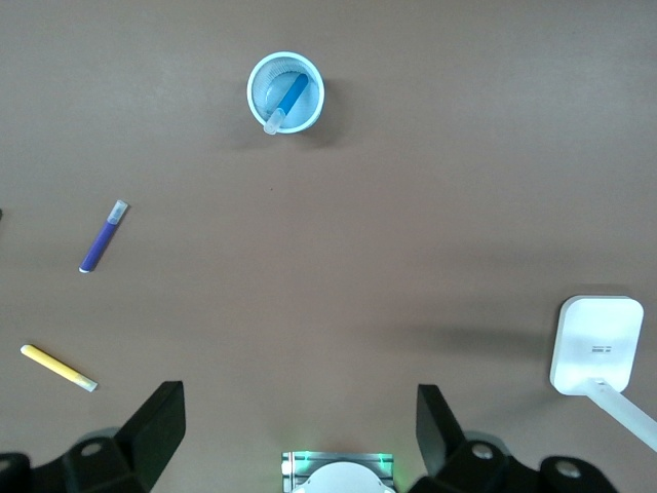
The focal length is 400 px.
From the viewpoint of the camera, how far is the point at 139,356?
662 mm

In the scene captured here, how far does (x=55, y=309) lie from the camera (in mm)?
646

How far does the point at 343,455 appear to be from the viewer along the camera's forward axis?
70.1 cm

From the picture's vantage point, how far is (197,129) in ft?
1.872

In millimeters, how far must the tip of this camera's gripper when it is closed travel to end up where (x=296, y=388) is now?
537

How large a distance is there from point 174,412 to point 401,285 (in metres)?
0.506

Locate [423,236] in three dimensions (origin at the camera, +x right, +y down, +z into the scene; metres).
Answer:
(0.139, -0.017, 0.599)

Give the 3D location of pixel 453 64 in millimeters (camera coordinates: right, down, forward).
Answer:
(167, -252, 540)

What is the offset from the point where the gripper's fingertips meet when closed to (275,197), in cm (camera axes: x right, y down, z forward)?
(-7.2, -13.5, 42.7)

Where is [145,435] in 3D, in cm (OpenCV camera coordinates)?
(-5.5, 5.6, 11.7)

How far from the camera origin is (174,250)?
615mm

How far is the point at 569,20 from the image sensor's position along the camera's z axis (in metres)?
0.522

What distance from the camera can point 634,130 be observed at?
0.554 m

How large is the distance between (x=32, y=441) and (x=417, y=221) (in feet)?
2.558

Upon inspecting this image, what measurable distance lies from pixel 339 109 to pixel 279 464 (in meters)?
0.610

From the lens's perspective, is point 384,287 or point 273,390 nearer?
point 384,287

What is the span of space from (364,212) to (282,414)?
0.375m

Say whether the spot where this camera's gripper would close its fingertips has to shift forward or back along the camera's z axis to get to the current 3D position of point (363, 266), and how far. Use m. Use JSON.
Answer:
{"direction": "forward", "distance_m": 0.449}

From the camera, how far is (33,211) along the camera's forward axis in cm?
60.6

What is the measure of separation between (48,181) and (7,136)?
0.082 m

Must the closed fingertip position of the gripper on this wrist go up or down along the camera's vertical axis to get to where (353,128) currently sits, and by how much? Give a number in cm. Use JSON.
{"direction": "up", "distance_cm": 22.9}

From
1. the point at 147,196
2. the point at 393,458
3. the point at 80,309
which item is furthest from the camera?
the point at 393,458

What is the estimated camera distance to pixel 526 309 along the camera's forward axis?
623 millimetres

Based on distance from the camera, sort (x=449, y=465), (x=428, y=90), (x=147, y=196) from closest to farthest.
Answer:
(x=449, y=465) → (x=428, y=90) → (x=147, y=196)

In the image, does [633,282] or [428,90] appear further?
[633,282]

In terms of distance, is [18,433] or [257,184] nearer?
[257,184]

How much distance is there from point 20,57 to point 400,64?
0.532 metres
